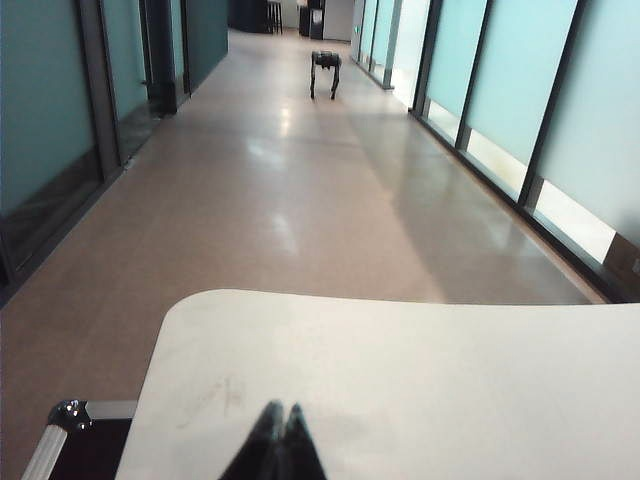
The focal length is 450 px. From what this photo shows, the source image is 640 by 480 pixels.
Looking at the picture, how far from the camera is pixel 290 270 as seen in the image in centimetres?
184.8

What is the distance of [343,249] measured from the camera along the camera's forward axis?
203.7 centimetres

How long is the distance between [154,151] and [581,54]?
2465 mm

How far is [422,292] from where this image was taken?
179.3cm

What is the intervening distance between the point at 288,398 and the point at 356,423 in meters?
0.05

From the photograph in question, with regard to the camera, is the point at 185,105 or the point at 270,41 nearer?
the point at 185,105

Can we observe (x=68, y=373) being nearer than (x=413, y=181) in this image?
Yes

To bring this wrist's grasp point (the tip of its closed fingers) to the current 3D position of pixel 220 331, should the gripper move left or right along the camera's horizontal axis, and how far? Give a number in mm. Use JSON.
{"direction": "left", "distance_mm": 77}

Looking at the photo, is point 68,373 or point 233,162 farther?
point 233,162

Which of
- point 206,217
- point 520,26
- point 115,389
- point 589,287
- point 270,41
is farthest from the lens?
point 270,41

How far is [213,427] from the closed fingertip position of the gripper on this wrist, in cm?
21.5

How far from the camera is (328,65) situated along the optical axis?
196.64 inches

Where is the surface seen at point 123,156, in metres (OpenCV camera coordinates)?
(-1.190, -0.493, 2.650)

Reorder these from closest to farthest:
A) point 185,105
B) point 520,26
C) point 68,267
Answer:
point 68,267, point 520,26, point 185,105

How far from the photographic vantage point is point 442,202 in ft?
8.63

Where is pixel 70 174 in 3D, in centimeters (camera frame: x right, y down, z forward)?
(-114.8, -29.8, 203.2)

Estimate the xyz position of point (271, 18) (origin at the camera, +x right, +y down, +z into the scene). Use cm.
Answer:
(-91.3, -357.2, 731.0)

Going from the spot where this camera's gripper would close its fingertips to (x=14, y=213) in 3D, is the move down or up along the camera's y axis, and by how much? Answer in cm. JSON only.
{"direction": "up", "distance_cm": 13.7}

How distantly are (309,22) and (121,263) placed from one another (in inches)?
262.32

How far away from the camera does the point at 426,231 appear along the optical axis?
2277mm

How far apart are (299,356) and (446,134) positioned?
3.63 metres

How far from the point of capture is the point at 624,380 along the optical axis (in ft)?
1.17

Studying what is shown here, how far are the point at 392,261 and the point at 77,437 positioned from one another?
5.101 ft

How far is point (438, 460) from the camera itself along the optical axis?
27.8 centimetres

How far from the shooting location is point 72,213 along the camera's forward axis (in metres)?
2.02

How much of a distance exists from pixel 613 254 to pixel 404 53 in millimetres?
3785

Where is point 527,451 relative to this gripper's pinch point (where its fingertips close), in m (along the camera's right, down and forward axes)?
(0.135, 0.095, 0.194)
